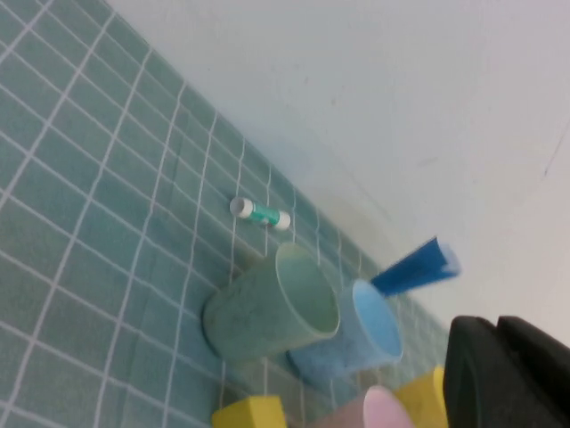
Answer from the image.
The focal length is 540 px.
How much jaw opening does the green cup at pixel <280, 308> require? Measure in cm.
Around 6.7 centimeters

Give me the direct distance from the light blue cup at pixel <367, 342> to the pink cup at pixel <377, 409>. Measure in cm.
Around 5.5 centimeters

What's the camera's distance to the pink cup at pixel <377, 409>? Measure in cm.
Around 40.0 centimeters

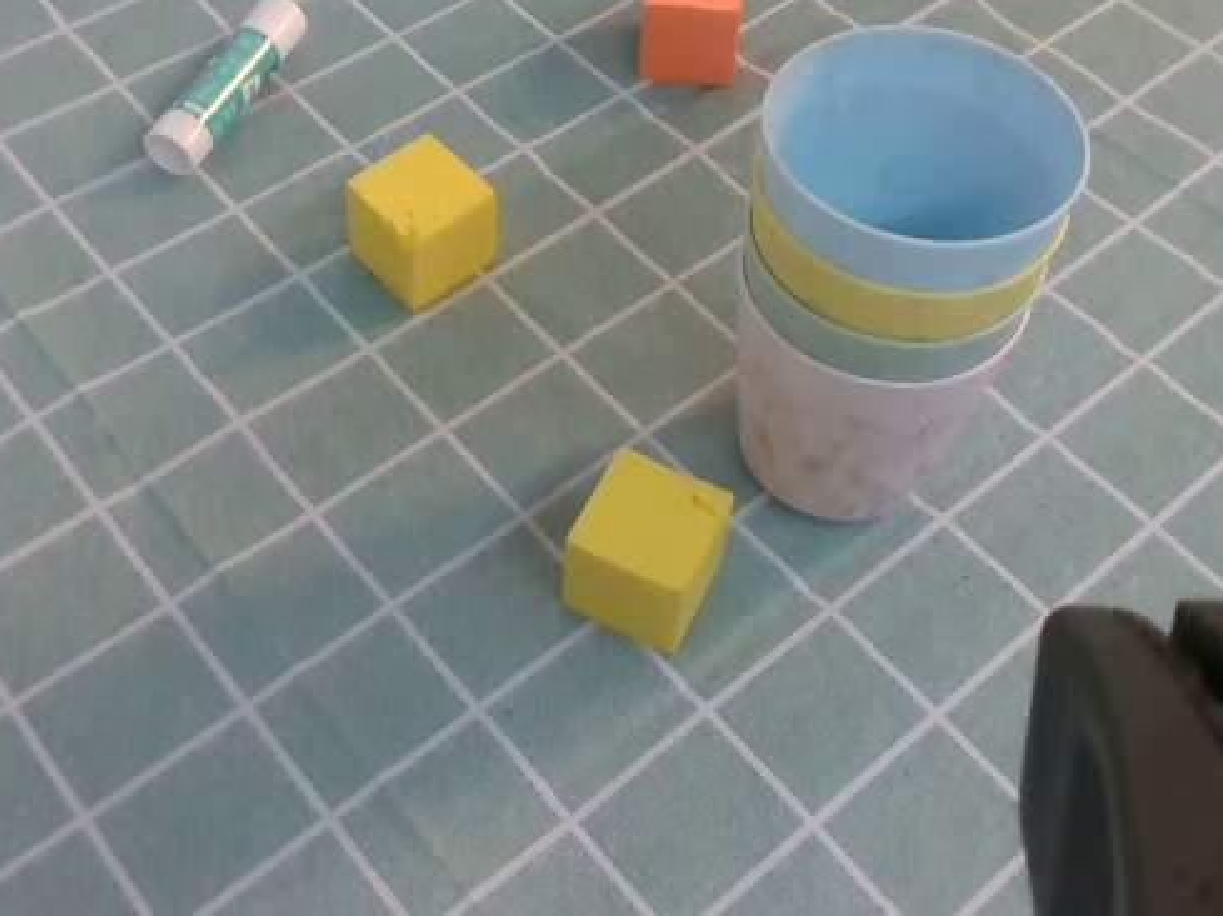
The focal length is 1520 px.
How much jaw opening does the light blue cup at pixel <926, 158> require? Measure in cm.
Around 7.3 centimeters

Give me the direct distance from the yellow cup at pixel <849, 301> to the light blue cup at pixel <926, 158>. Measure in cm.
Around 5.6 centimeters

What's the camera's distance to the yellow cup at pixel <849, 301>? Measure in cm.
Around 35.9 centimeters

